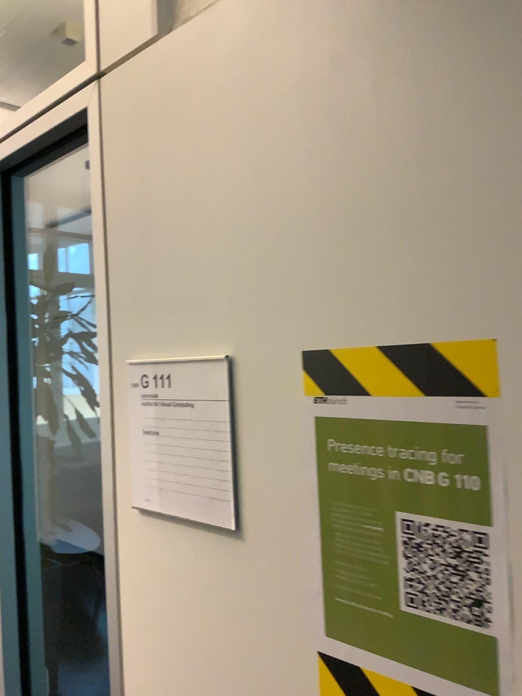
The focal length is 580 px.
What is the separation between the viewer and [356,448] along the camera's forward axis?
590 millimetres

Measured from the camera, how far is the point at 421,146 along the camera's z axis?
0.54 m

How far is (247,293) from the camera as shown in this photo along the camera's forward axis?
0.69 meters

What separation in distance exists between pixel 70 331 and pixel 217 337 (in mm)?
2317

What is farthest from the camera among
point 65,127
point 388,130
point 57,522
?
point 57,522

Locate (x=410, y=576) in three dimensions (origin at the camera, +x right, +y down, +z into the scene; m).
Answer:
(0.14, 0.22, 0.54)

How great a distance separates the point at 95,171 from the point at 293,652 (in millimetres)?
748

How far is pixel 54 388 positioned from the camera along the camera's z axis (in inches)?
113

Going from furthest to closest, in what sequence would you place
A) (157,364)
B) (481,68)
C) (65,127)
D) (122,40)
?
(65,127), (122,40), (157,364), (481,68)

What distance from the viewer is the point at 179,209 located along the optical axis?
0.77m

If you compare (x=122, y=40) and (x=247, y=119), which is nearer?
(x=247, y=119)

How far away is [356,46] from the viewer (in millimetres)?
583

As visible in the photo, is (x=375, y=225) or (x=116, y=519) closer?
(x=375, y=225)

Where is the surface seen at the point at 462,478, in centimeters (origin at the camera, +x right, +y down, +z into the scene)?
(18, 12, 51)

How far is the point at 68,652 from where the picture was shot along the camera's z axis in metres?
3.47

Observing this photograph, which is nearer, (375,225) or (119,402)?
(375,225)

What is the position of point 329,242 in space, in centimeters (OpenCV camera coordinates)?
(7, -10, 61)

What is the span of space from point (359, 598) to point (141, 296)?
49 cm

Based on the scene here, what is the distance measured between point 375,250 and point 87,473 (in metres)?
2.52

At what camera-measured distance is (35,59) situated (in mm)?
2486

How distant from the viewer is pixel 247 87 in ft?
2.24

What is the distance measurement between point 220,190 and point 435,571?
0.48 metres

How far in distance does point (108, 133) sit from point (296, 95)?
377 millimetres
